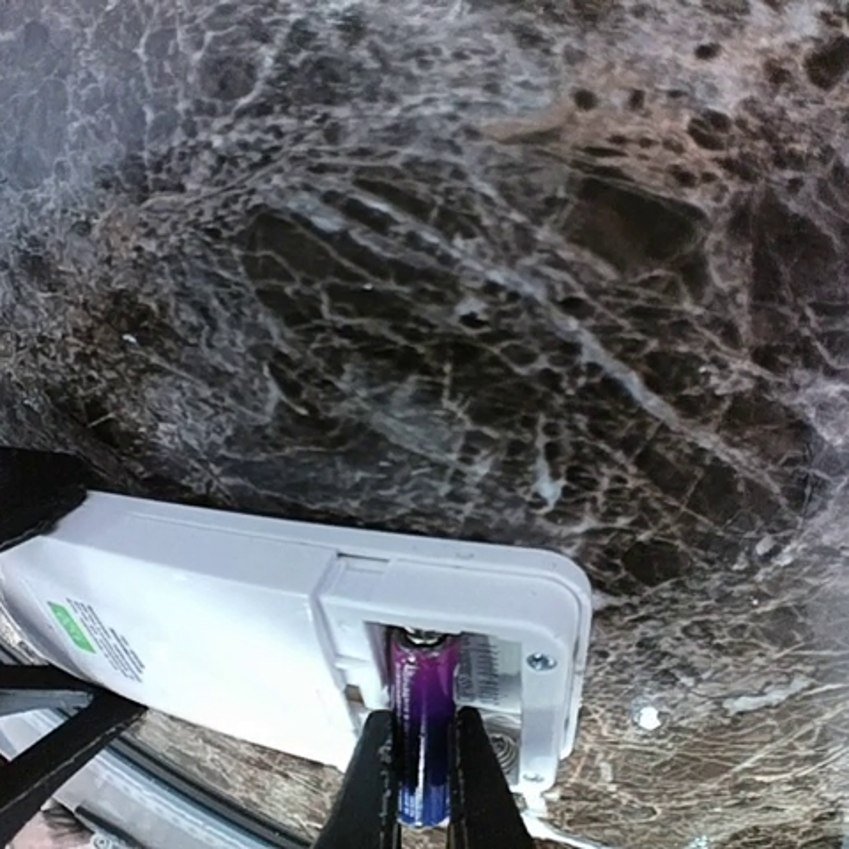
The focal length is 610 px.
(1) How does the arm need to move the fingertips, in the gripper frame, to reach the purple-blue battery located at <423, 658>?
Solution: 0 millimetres to the right, then 23 millimetres up, then 3 millimetres back
